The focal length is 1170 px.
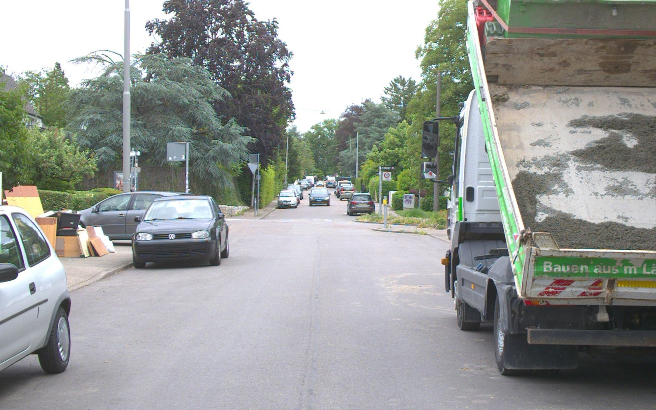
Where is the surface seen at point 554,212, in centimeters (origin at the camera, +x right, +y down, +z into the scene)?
(174, 8, 892)

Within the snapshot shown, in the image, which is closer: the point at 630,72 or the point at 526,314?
the point at 526,314

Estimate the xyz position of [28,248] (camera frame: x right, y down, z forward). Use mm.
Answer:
(-2283, 360, 8988)

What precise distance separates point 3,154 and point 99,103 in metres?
54.8

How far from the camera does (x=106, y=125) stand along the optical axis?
228ft

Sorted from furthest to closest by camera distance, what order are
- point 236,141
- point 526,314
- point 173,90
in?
point 236,141
point 173,90
point 526,314

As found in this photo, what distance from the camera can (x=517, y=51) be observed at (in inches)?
408

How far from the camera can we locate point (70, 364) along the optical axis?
9.72 meters

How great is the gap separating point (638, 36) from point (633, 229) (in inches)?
91.3

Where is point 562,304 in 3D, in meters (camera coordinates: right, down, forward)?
(1.60, 0.70, 7.94)

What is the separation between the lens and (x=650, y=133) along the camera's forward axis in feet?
32.5

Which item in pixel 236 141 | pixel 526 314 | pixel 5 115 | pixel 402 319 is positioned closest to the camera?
pixel 526 314

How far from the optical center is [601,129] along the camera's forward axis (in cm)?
996

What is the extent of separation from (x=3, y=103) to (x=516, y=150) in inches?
581

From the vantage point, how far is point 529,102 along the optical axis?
10383 millimetres

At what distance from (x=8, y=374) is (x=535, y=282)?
12.2 feet

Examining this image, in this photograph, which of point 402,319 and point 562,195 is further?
point 402,319

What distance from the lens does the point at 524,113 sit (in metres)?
10.2

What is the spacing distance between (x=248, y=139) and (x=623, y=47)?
6389 centimetres

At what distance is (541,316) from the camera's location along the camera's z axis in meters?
8.36

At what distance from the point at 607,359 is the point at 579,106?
2.39 meters

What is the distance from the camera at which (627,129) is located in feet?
32.5

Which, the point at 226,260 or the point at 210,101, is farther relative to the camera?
the point at 210,101
